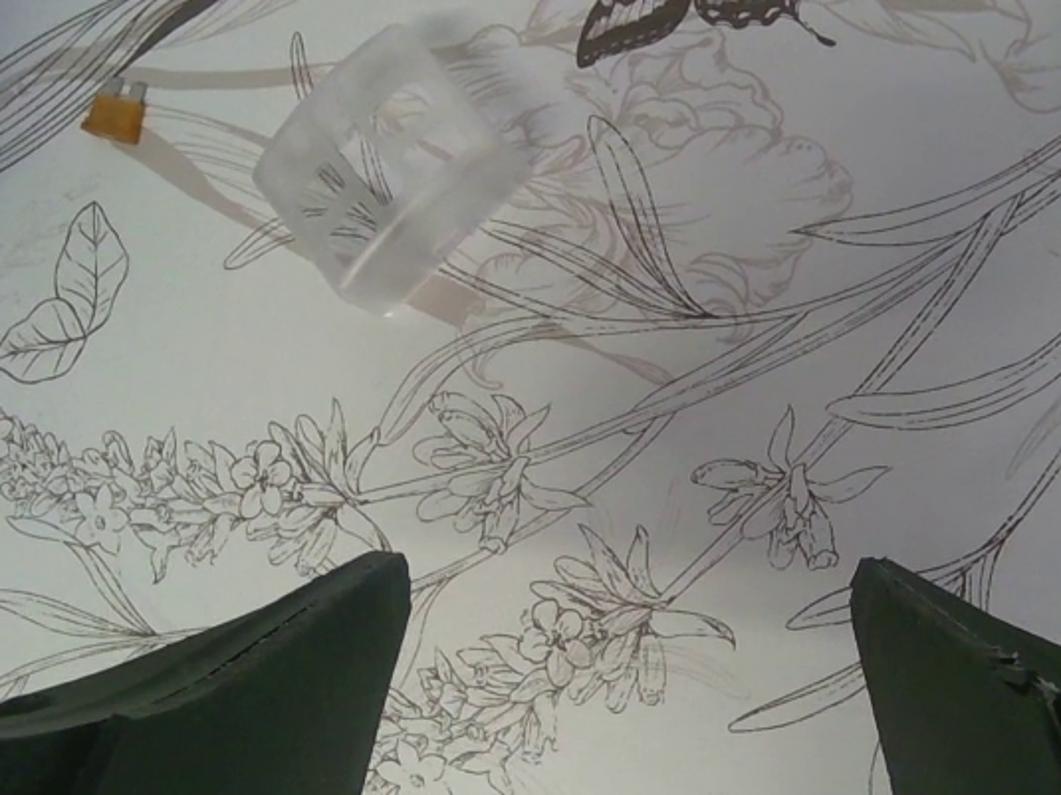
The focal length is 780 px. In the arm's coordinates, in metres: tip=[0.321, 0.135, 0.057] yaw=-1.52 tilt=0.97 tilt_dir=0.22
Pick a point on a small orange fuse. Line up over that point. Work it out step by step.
Small orange fuse: at (116, 113)
Spot straight below the gripper: (668, 564)
Offset right in the image ≈ -0.175 m
Offset up in the image ≈ 0.139 m
Image right, in the arm's axes = (cos(yaw), sin(yaw)) = (cos(-1.52), sin(-1.52)) = (0.051, -0.999)
Image up, in the arm's axes = (-sin(yaw), cos(yaw)) = (0.999, 0.051)
Move = offset right × image right + offset up × image up = -0.175 × (0.051, -0.999) + 0.139 × (0.999, 0.051) = (0.130, 0.182) m
New position = tip + move = (0.321, 0.135) + (0.130, 0.182) = (0.451, 0.317) m
Length of the move = √(0.130² + 0.182²) = 0.224 m
Lined up already (within 0.02 m)? 0.224 ≥ 0.02, so no
